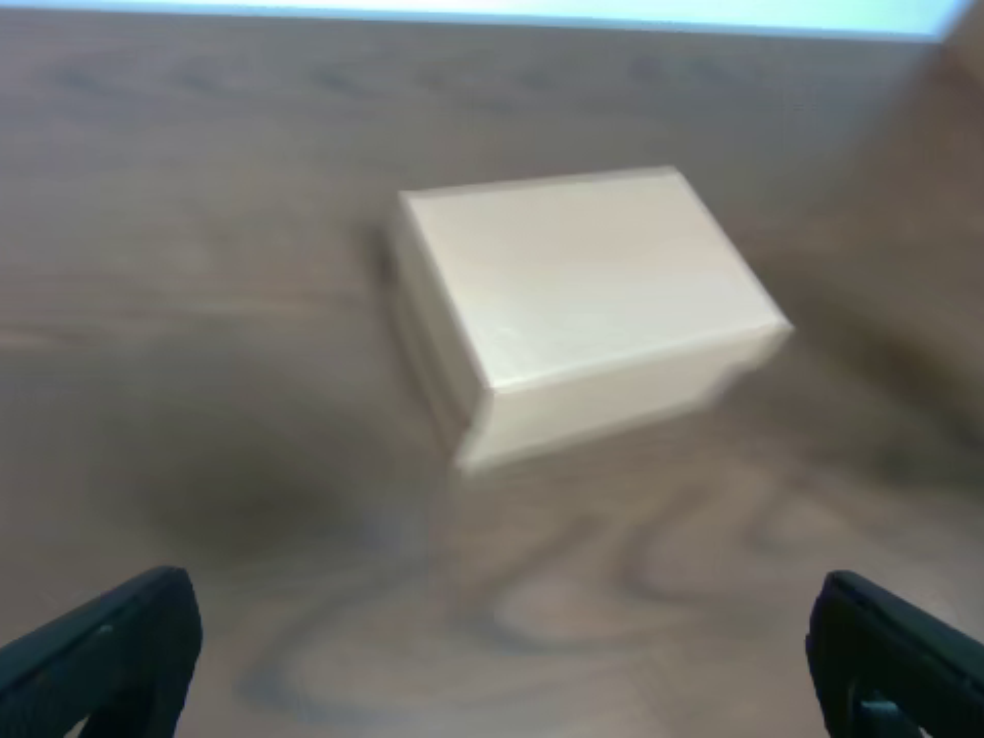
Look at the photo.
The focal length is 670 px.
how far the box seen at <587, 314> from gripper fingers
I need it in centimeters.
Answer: roughly 27.2 cm
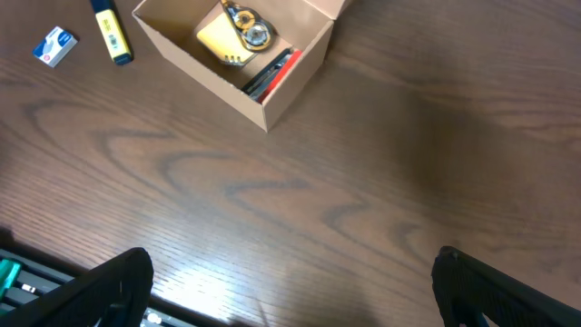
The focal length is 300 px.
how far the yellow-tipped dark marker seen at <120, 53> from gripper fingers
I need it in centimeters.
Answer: roughly 43.5 cm
